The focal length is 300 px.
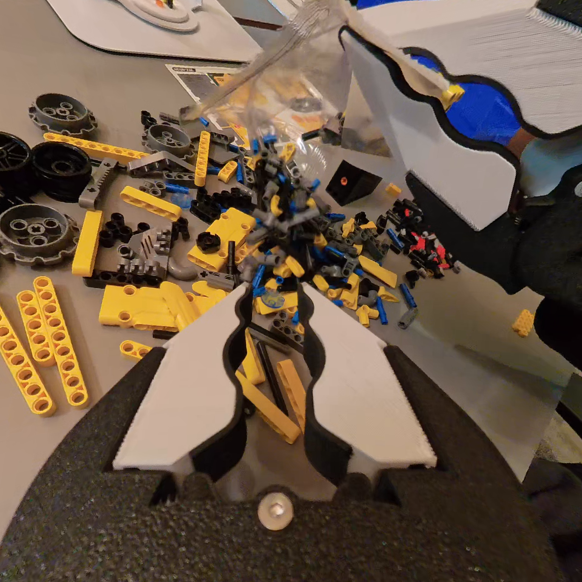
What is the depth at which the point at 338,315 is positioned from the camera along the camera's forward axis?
11.1 centimetres

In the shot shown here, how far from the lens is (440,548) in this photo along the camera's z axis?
45 millimetres

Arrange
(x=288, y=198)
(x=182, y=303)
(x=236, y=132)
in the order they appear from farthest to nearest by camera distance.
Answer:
(x=236, y=132)
(x=288, y=198)
(x=182, y=303)

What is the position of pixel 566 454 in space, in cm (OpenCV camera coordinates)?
(114.1, 68.6, 126.0)

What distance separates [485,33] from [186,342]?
5.61 inches

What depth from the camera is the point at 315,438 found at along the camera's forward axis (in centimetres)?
7.0

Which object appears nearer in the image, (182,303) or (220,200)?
(182,303)

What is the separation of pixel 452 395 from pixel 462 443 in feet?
0.604

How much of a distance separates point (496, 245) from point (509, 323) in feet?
0.704

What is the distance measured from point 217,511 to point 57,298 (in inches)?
6.09

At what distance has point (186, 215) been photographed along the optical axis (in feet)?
0.730

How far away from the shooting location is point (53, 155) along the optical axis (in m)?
0.189

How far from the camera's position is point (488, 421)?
0.225 meters

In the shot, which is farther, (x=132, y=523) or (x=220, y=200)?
(x=220, y=200)

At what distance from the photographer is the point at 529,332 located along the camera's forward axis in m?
0.313

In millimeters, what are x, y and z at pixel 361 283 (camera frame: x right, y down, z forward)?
(55, -5, 246)

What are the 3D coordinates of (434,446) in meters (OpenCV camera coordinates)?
(0.031, 0.034, 0.065)

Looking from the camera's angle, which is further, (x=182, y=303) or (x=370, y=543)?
(x=182, y=303)

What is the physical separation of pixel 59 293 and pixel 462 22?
20.7 cm

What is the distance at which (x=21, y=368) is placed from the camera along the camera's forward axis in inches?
4.97

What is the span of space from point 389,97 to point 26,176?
194mm

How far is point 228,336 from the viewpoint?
0.097 m

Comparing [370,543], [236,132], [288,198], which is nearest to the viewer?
[370,543]
